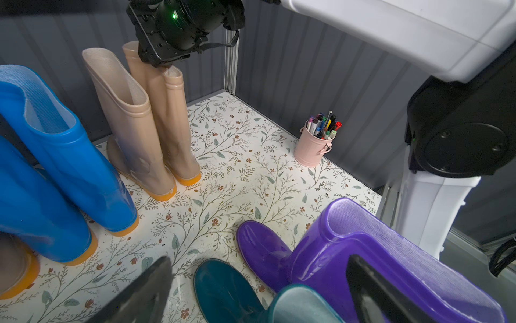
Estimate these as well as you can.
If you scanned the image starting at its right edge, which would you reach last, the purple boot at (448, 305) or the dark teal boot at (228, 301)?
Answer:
the dark teal boot
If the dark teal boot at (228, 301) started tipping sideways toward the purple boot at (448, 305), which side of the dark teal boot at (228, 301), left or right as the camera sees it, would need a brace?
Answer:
right
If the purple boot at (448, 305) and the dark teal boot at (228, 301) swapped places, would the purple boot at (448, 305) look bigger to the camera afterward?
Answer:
no
